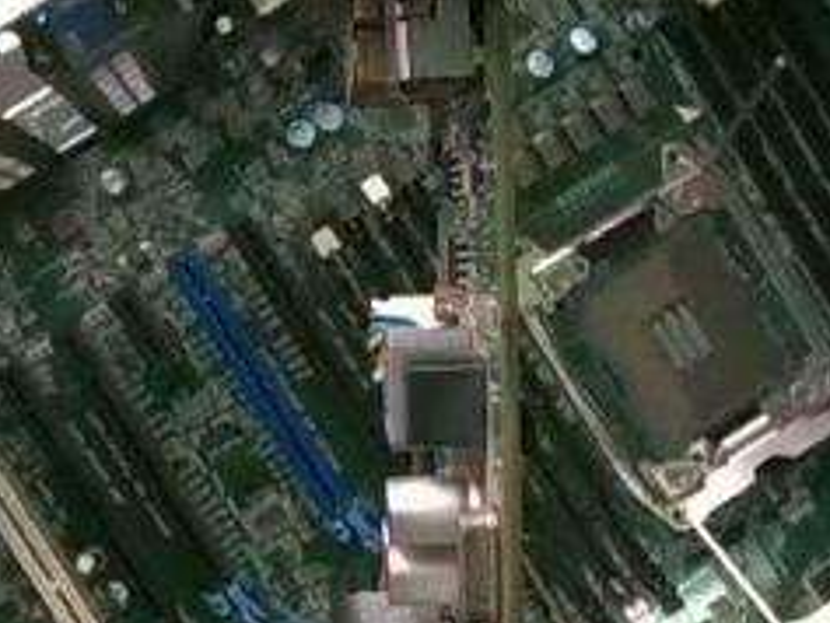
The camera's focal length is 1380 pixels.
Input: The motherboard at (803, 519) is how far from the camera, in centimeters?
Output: The motherboard at (803, 519) has a depth from the camera of 42.2 centimeters.
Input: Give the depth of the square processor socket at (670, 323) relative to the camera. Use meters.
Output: The square processor socket at (670, 323) lies at roughly 0.419 meters from the camera.
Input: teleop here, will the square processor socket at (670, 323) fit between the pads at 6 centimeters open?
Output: Yes.
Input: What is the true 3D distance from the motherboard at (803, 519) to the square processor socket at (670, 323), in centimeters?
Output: Taking depth into account, the motherboard at (803, 519) and the square processor socket at (670, 323) are 7.4 centimeters apart.
